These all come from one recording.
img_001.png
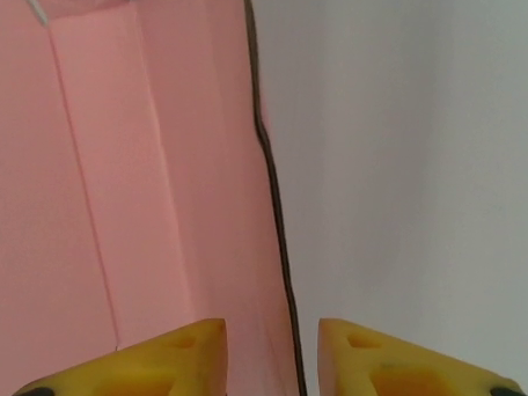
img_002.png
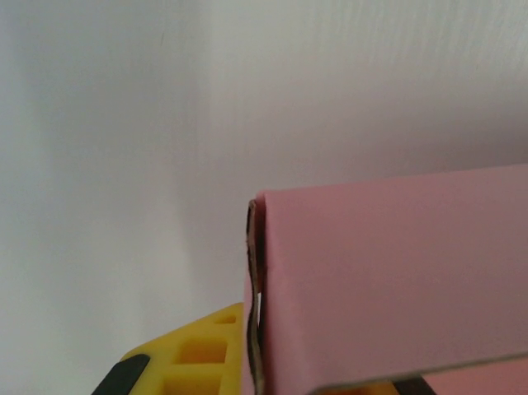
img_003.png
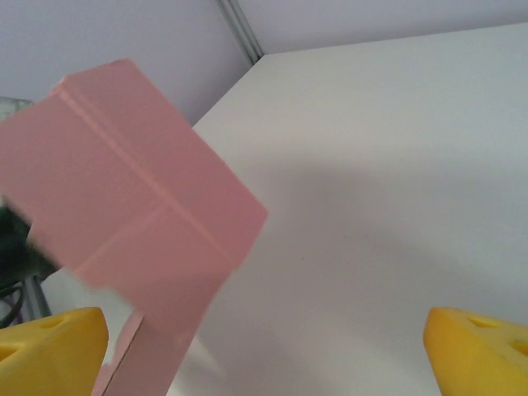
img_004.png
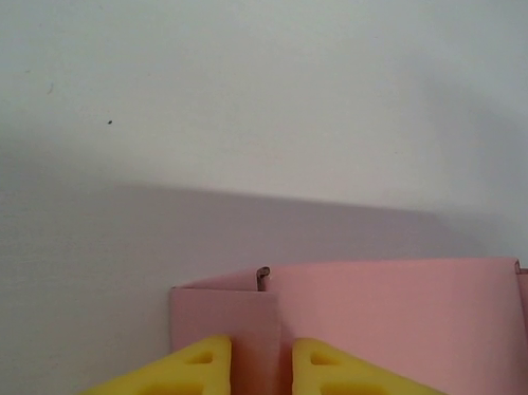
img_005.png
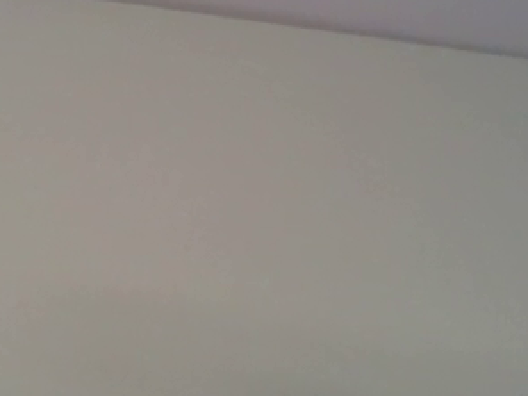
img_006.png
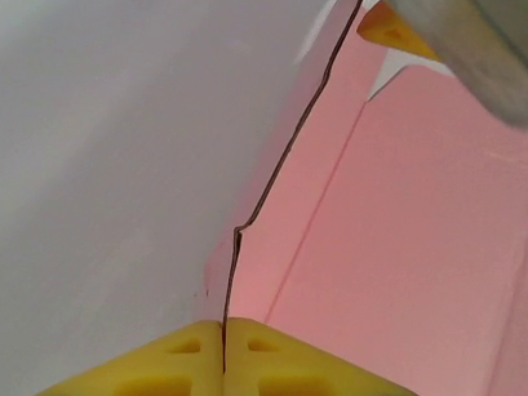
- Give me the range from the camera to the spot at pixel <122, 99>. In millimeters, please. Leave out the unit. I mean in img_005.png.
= 383
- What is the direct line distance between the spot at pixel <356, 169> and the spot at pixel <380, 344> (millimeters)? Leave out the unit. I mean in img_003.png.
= 210
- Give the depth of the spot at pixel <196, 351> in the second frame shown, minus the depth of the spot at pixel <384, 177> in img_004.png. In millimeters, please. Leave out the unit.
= -130
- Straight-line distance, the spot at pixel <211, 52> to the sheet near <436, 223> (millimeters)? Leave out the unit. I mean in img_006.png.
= 161
